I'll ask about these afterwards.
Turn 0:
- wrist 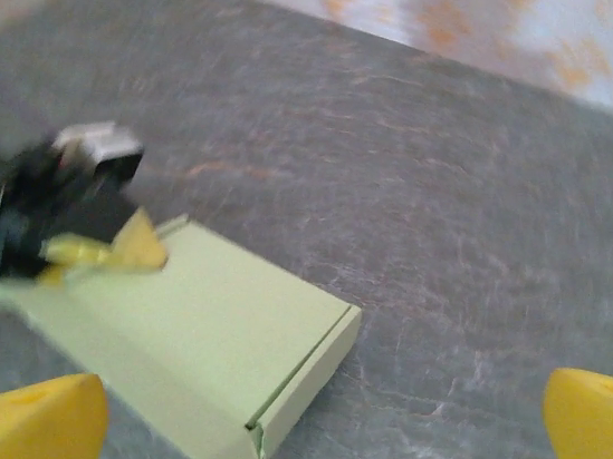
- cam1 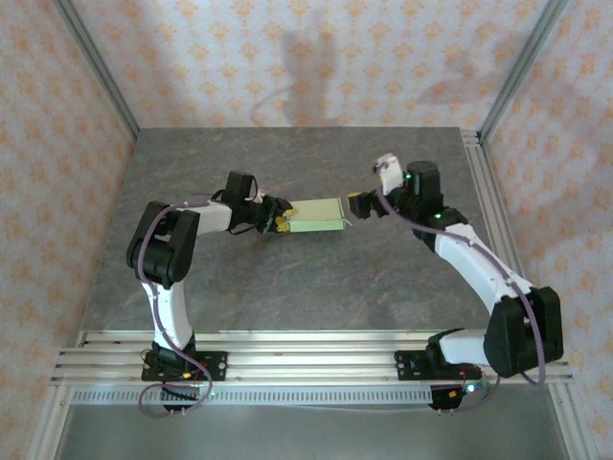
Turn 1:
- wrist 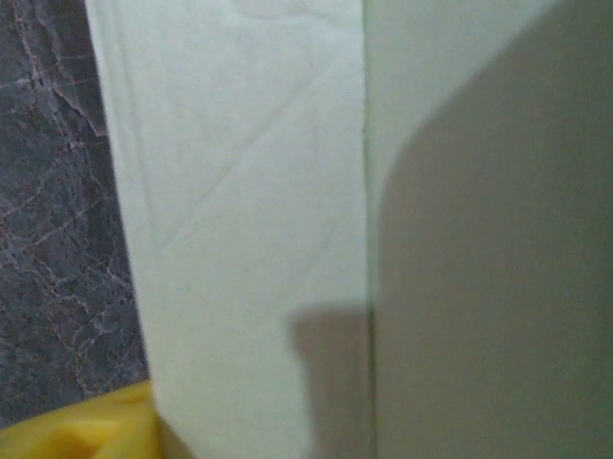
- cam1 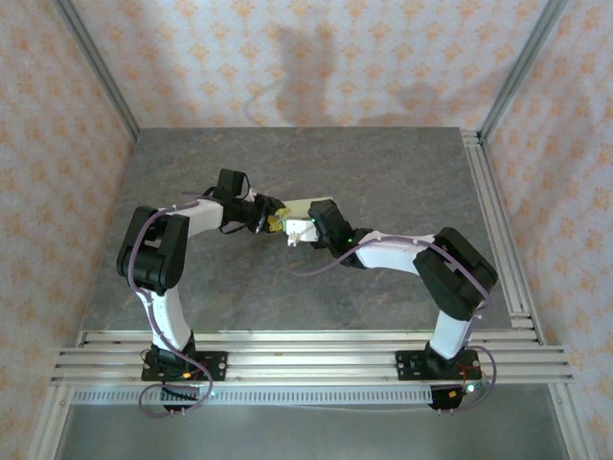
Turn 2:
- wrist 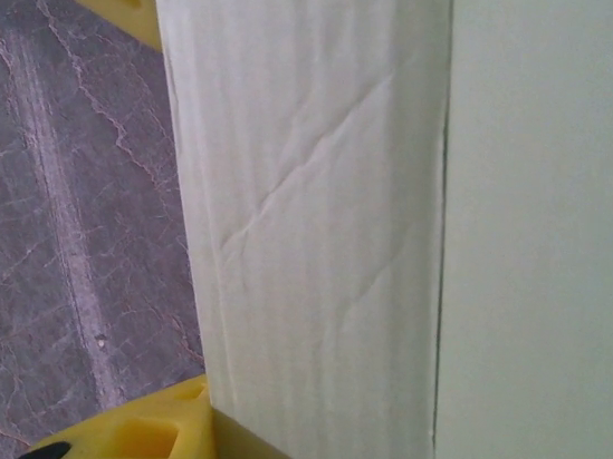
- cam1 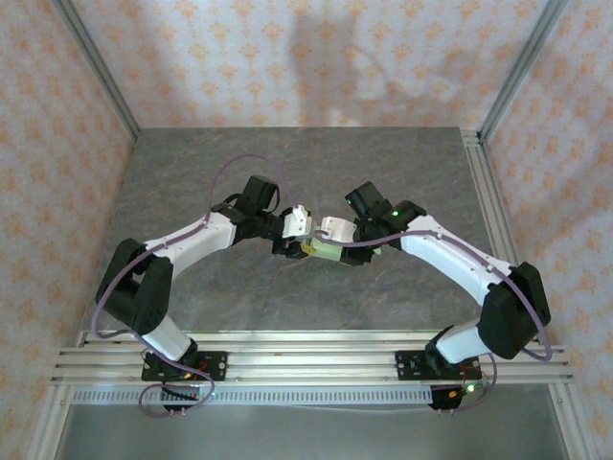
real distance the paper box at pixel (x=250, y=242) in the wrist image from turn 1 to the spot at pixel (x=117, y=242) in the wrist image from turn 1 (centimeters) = 9.2
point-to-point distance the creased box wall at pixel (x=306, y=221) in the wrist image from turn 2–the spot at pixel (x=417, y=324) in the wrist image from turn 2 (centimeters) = 1.9
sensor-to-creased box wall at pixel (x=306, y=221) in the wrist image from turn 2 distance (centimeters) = 5.6
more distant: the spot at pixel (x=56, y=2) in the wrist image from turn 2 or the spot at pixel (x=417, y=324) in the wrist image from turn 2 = spot at pixel (x=56, y=2) in the wrist image from turn 2
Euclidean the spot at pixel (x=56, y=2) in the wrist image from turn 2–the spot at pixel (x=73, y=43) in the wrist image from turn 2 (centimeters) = 1.9
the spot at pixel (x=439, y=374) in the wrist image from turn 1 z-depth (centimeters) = 5.4
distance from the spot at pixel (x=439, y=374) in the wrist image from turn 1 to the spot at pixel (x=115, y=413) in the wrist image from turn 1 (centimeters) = 5.4
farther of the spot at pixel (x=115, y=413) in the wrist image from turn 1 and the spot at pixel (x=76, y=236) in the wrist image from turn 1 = spot at pixel (x=76, y=236) in the wrist image from turn 1
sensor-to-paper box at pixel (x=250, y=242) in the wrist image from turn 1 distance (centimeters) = 5.5
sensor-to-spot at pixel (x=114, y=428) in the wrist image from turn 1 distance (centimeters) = 7.0
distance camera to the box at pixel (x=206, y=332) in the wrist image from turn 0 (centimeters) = 24.6
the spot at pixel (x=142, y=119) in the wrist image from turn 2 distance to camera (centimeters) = 20.2
